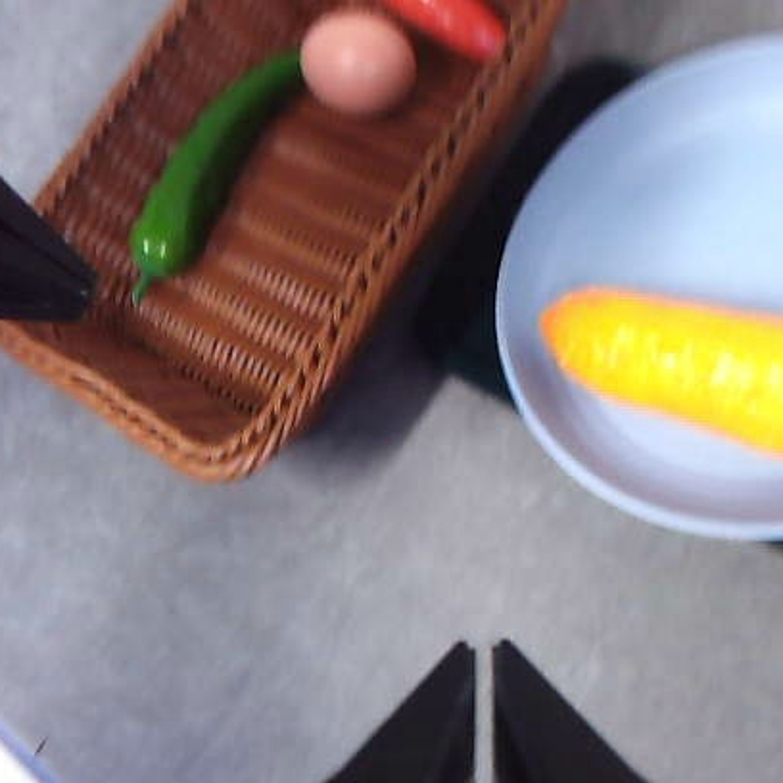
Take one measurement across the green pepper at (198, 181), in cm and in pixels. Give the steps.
True size: about 13.7 cm
Edge pixels: (133, 294), (270, 59)
Apparent size = sqrt((270 - 133)^2 + (294 - 59)^2) = 272 px
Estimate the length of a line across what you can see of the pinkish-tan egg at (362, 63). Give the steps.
True size: about 5.3 cm
Edge pixels: (302, 63), (415, 63)
Apparent size = 415 - 302 = 113 px
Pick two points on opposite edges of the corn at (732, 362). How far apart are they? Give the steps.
True size: about 4.2 cm
Edge pixels: (709, 428), (750, 314)
Apparent size = sqrt((750 - 709)^2 + (428 - 314)^2) = 121 px
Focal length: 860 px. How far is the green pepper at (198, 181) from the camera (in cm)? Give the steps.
Distance from the camera = focal length * true size / apparent size = 860 * 13.7 / 272 = 43.3 cm
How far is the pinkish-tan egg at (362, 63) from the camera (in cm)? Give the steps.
Distance from the camera = focal length * true size / apparent size = 860 * 5.3 / 113 = 40.3 cm
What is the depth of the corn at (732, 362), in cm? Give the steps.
Distance from the camera = focal length * true size / apparent size = 860 * 4.2 / 121 = 29.9 cm
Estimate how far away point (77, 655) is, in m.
0.40
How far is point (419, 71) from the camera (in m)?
0.43
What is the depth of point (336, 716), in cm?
35.3
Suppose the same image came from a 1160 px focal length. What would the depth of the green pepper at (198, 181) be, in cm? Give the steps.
Distance from the camera = focal length * true size / apparent size = 1160 * 13.7 / 272 = 58.4 cm
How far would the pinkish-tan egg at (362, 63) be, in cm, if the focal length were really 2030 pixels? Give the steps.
Distance from the camera = focal length * true size / apparent size = 2030 * 5.3 / 113 = 95.2 cm
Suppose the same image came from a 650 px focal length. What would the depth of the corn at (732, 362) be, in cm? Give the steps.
Distance from the camera = focal length * true size / apparent size = 650 * 4.2 / 121 = 22.6 cm
